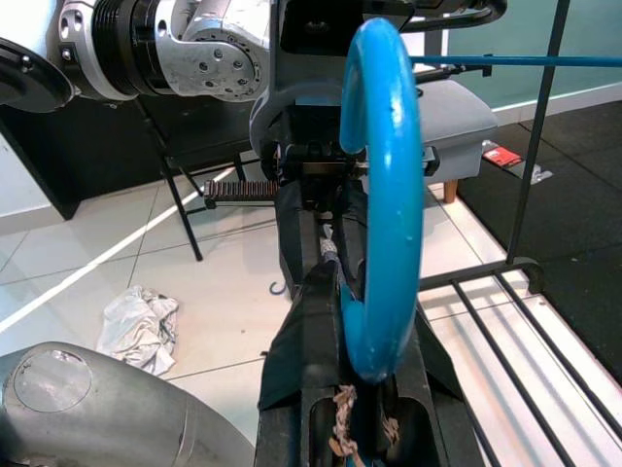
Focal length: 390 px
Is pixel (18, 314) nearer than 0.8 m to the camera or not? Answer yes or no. No
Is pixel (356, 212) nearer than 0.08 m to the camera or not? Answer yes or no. No
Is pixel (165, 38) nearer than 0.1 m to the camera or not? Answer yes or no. No
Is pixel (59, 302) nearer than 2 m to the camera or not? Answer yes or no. Yes
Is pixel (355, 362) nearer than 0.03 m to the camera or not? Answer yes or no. No
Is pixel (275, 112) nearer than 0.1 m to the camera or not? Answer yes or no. No
